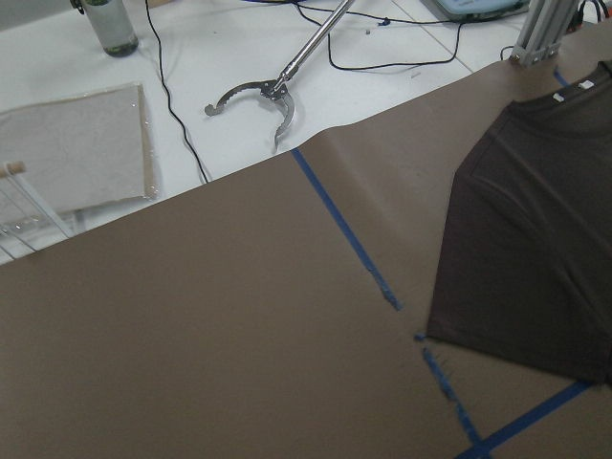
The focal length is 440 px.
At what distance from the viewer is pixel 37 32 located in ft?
3.013

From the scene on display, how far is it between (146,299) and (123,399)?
0.341 feet

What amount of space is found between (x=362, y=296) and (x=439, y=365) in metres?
0.102

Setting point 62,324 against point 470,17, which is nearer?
point 62,324

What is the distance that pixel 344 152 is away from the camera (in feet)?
1.923

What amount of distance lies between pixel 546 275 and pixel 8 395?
0.569 meters

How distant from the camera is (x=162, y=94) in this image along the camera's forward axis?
2.649 ft

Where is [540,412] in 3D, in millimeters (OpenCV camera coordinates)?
(217, 167, 410)

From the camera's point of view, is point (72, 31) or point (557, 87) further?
point (72, 31)

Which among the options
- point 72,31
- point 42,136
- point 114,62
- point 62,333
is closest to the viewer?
point 62,333

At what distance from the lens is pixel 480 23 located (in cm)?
88.9

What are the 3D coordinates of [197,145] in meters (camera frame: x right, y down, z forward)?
(-0.181, -0.143, 0.739)

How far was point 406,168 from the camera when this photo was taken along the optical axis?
569 millimetres

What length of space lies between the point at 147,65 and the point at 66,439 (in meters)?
0.680

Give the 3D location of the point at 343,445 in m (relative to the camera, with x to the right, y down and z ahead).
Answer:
(0.034, 0.193, 0.403)

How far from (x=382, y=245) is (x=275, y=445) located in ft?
0.781

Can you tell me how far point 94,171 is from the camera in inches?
27.78

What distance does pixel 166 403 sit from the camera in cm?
42.9

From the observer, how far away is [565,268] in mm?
487

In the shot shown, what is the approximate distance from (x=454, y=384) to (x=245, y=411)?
0.202 metres

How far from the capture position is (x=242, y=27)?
0.907 metres

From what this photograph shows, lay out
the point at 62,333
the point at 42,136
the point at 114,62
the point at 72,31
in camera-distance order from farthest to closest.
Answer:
1. the point at 72,31
2. the point at 114,62
3. the point at 42,136
4. the point at 62,333

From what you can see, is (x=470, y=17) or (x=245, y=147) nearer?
(x=245, y=147)
